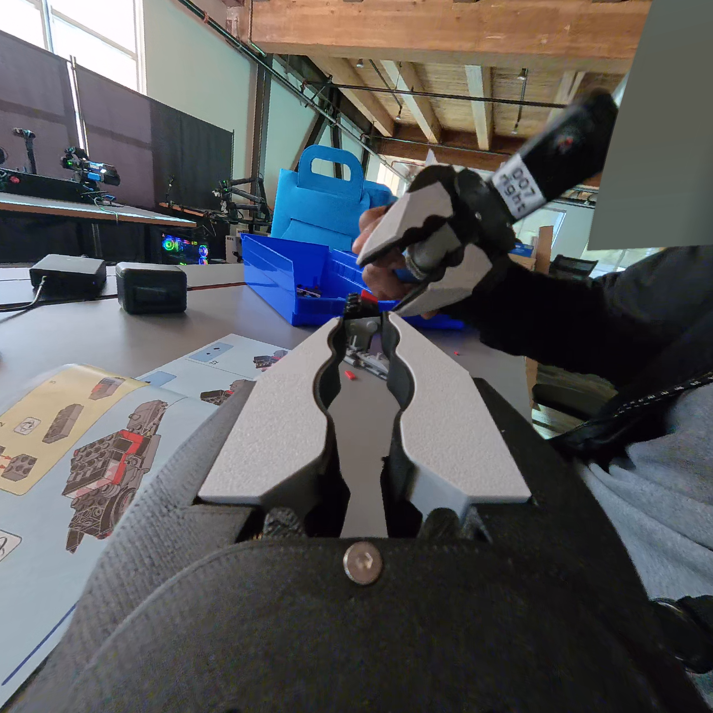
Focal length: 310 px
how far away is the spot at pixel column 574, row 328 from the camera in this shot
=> Around 35.7 centimeters.
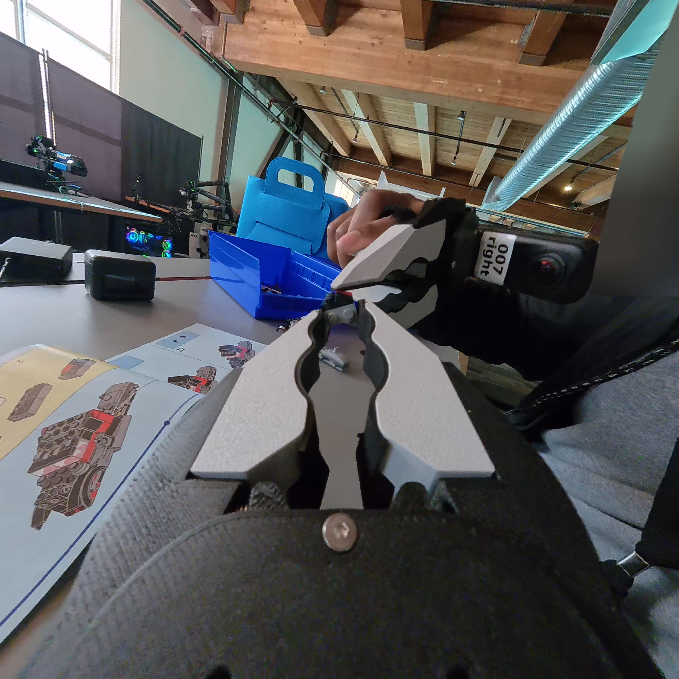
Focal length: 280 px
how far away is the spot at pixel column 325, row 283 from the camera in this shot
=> Around 65.5 centimeters.
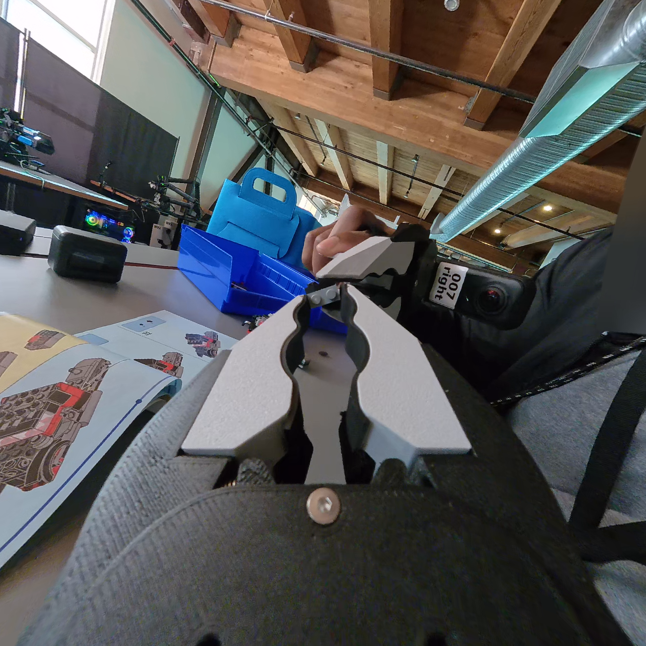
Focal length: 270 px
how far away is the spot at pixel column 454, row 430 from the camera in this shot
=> Around 6.7 centimeters.
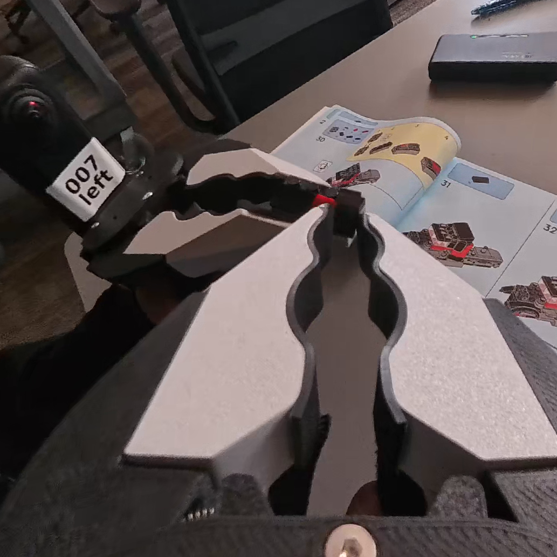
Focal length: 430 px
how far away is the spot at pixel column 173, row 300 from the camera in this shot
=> Around 24.7 centimeters.
